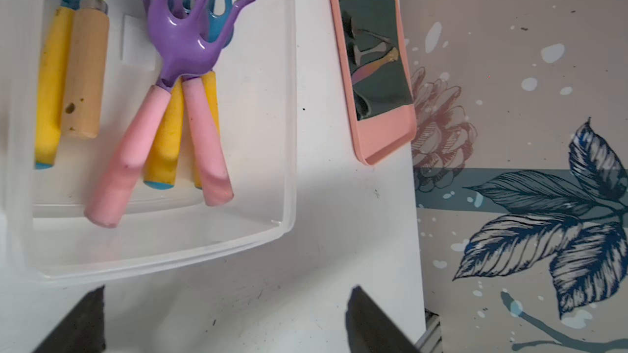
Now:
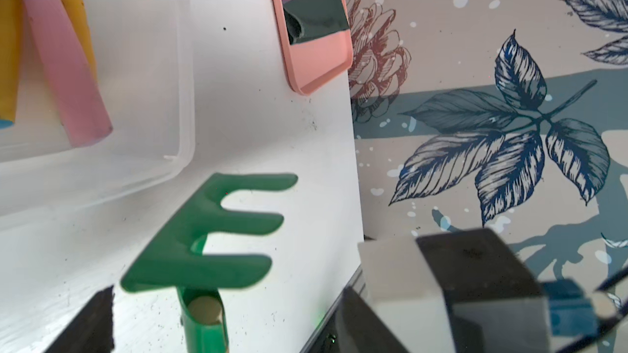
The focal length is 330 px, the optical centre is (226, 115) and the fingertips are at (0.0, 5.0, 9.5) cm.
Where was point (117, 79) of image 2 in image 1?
[232, 152]
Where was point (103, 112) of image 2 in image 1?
[228, 182]
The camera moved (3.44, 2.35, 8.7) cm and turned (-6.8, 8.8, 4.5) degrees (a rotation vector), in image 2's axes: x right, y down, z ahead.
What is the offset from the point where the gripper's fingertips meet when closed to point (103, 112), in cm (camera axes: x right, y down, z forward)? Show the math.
In image 1: (228, 182)
Lens distortion: small
Corrected for the turn = (228, 182) rotated by (6.8, -8.8, -4.5) degrees = (181, 144)
Shift in x = 181 - 103 = 78 px
Pixels from centre = 181 - 226 = -45 px
Depth = (focal length × move right - pixels from centre × move ahead) / shift = (330 × 3.44 - (-45) × 8.7) / 78 = (1135.2 - (-391.5)) / 78 = 1526.7 / 78 = 19.6 cm
Right of the camera = (x - centre x) × depth / focal length = (103 - 226) × 19.6 / 330 = -7.3 cm
Down from the camera = (y - centre y) × depth / focal length = (112 - 115) × 19.6 / 330 = -0.2 cm
From the fingertips = (right, down, depth) - fingertips = (-7.3, -0.2, 19.6) - (0.0, 5.0, 9.5) = (-7.3, -5.2, 10.1) cm
If I closed now, would that point be between the fingertips? no
